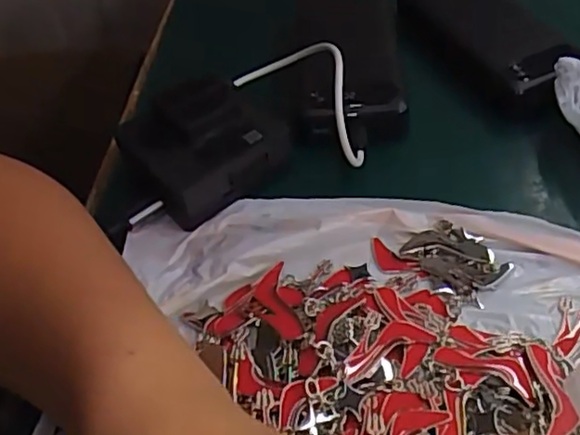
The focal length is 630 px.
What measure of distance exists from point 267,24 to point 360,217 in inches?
29.26

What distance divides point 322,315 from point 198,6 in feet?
2.741

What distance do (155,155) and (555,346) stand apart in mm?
236

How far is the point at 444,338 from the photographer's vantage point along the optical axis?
29.0cm

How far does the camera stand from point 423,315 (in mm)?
301

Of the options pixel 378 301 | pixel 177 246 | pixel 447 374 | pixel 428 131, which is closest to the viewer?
pixel 447 374

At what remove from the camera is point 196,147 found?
0.364m

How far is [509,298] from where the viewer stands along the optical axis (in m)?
0.305

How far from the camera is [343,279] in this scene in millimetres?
323

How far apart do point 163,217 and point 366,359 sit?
0.149 meters

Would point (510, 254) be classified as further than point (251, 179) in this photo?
No

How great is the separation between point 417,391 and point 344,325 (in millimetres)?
46

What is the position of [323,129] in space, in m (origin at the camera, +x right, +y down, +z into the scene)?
(0.021, -0.055, 0.395)

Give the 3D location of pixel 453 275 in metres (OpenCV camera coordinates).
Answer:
(0.083, 0.030, 0.316)

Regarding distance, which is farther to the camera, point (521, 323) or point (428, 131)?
point (428, 131)

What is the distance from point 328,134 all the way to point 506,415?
20.2 centimetres

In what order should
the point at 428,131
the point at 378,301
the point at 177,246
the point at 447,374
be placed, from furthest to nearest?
the point at 428,131, the point at 177,246, the point at 378,301, the point at 447,374

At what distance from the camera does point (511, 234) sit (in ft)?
1.065

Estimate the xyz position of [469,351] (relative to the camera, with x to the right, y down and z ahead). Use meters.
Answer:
(0.082, 0.062, 0.284)

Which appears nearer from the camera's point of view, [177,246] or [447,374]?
[447,374]

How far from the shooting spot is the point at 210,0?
100.9cm

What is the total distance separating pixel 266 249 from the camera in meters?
0.327

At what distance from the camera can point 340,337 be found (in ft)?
0.979
